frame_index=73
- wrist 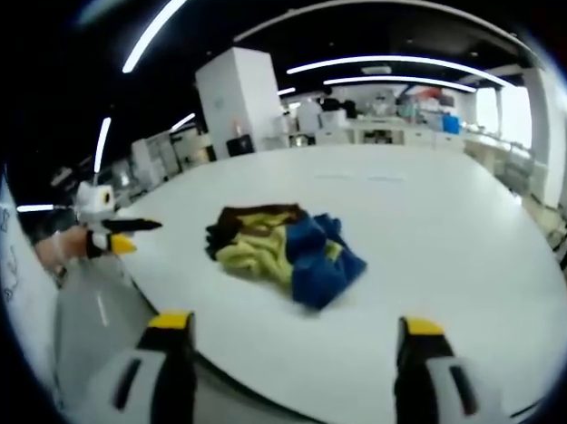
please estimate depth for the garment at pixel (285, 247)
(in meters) 0.250 m
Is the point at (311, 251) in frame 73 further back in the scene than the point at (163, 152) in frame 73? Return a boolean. False
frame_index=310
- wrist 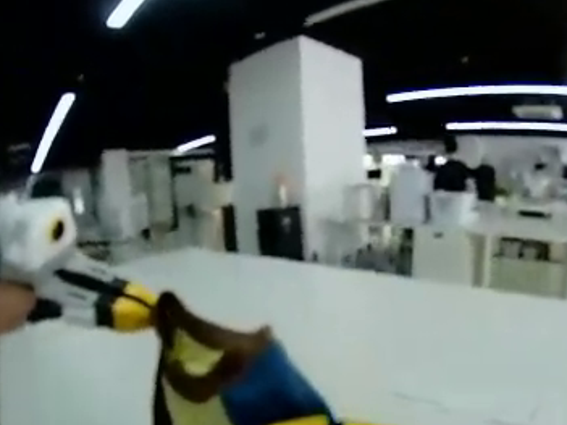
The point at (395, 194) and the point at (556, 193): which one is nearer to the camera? The point at (395, 194)
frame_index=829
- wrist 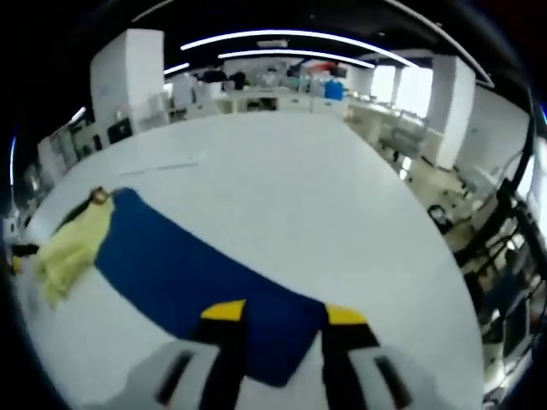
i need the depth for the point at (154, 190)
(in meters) 0.292 m
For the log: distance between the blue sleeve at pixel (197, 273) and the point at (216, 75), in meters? 4.348 m
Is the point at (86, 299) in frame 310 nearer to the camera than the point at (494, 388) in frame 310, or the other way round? The point at (86, 299) in frame 310
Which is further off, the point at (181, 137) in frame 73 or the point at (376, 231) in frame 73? The point at (181, 137) in frame 73
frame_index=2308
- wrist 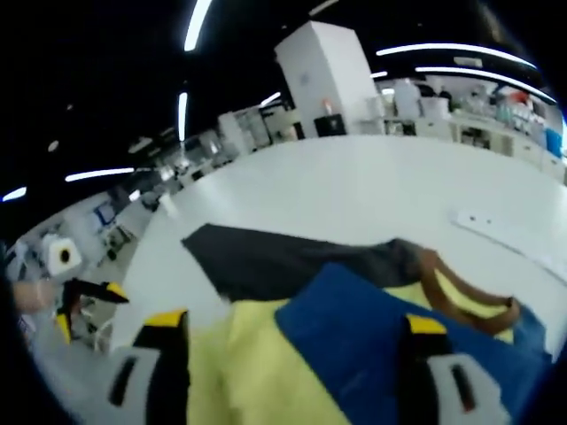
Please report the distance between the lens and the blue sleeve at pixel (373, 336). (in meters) 0.117 m
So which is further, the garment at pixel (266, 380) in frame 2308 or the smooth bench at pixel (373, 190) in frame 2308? The smooth bench
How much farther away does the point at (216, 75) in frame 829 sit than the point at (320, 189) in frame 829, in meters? 2.487 m
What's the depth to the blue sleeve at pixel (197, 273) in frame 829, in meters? 0.169 m
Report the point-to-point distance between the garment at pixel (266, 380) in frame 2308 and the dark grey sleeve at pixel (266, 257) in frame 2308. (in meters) 0.165 m
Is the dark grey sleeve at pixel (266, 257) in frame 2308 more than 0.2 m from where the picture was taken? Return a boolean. True
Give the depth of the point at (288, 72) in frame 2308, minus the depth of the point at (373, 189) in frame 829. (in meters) 1.920 m
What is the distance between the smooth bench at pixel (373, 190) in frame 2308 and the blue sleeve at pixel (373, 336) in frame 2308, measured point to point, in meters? 0.282 m
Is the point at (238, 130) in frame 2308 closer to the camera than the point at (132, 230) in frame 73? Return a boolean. False
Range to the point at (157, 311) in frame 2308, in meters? 0.214 m
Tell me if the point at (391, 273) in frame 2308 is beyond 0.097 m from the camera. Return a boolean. True
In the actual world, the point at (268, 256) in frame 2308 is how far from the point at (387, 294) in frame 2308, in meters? 0.161 m
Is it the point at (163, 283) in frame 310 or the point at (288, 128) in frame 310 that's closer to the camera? The point at (163, 283) in frame 310
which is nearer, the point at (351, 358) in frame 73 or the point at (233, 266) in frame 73 The point at (351, 358) in frame 73
